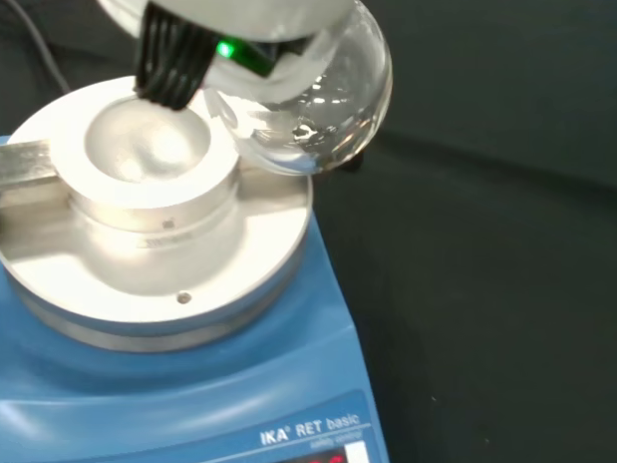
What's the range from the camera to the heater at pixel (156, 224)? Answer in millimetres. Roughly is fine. I'd estimate 247 mm.
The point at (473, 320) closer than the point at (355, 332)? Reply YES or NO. NO.
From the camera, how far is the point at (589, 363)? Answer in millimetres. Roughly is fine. Looks like 353 mm.
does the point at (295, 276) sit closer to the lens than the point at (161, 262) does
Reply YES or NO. NO.
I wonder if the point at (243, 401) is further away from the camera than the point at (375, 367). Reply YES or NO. NO.
